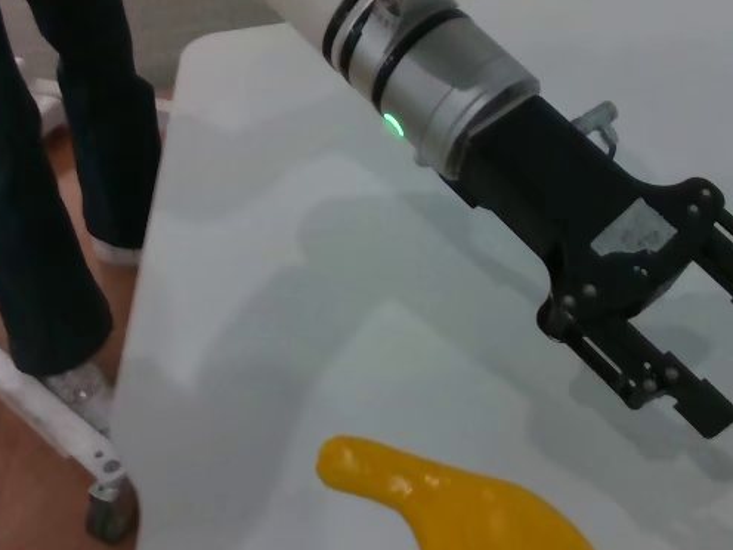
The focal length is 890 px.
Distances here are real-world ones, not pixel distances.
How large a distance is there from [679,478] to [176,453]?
22.8 centimetres

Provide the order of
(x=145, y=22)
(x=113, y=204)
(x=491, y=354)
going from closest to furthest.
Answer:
(x=491, y=354) → (x=113, y=204) → (x=145, y=22)

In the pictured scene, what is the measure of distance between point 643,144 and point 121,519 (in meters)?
1.03

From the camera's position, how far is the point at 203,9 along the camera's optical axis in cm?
220.8

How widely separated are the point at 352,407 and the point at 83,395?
1.11m

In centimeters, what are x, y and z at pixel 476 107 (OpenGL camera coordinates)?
(4.5, 6.9, -37.0)

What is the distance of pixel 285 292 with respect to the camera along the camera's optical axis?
1.636 ft

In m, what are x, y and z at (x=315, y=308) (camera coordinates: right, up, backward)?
(-0.028, -0.018, -0.487)

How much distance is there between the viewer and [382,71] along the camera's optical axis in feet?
1.27

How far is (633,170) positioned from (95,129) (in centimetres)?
115.4

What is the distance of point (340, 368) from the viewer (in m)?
0.45

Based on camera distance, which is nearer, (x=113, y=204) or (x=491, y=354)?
(x=491, y=354)

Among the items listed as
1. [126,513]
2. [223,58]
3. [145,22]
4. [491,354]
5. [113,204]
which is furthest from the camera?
[145,22]

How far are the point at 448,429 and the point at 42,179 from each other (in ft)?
3.32

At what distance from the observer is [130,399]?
0.46m

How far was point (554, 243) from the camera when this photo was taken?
0.36 metres

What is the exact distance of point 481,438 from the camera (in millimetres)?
411

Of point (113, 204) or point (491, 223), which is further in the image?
point (113, 204)

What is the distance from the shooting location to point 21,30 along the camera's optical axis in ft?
7.18

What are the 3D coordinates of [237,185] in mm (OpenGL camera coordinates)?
(-83, 58, -578)

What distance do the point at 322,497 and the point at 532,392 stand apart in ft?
0.36

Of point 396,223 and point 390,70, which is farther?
point 396,223

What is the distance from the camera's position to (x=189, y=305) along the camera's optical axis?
501mm
